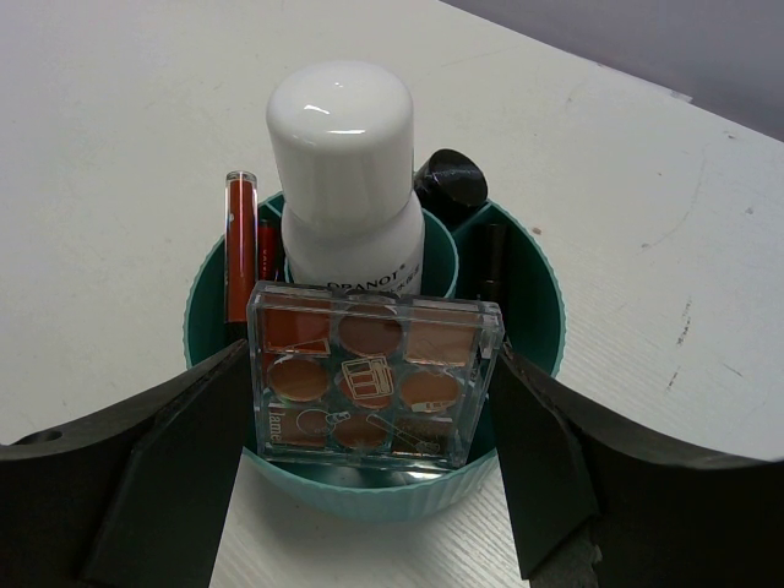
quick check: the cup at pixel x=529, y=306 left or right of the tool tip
right
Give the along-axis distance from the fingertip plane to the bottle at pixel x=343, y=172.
approx. 0.014 m
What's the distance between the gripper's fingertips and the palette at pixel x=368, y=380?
approx. 0.010 m
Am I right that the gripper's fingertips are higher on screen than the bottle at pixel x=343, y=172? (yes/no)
no
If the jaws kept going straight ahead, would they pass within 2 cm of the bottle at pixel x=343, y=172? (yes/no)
no
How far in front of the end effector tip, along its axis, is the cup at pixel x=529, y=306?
approx. 0.051 m
